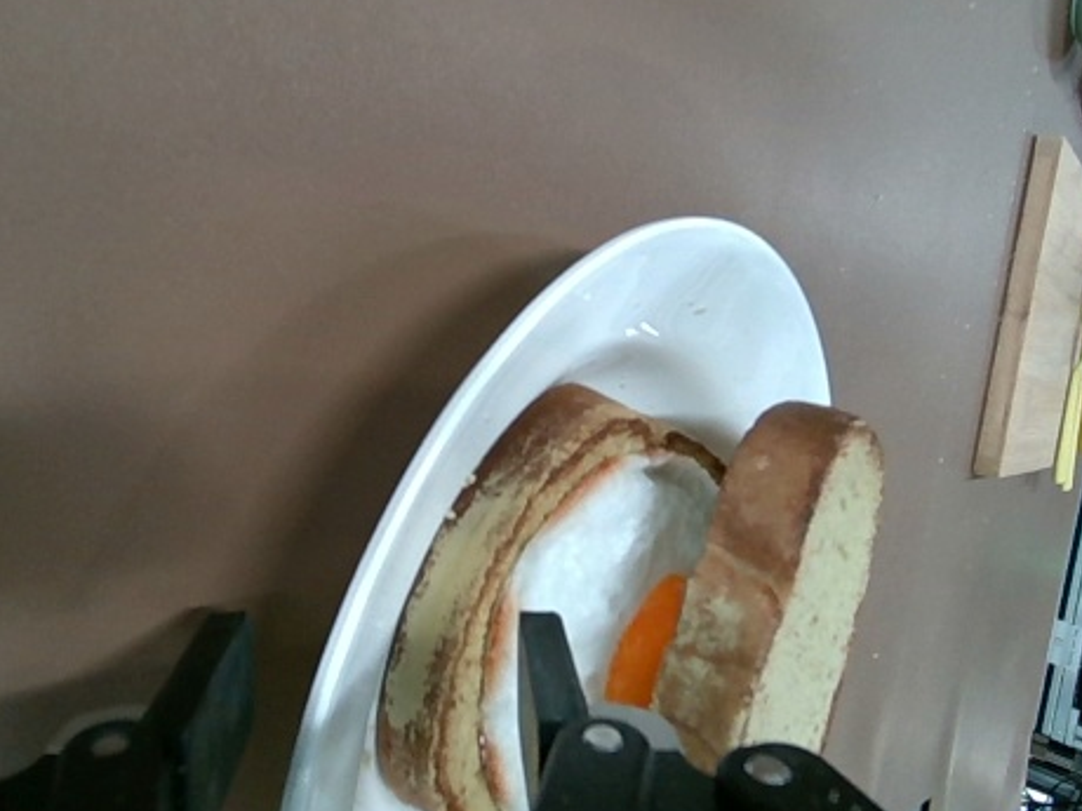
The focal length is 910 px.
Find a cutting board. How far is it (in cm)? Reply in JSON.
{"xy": [1047, 292], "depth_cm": 65.3}
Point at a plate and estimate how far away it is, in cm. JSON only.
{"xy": [680, 318], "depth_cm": 22.1}
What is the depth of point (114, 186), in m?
0.136
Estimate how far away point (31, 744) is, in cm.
13.9
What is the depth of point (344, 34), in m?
0.164
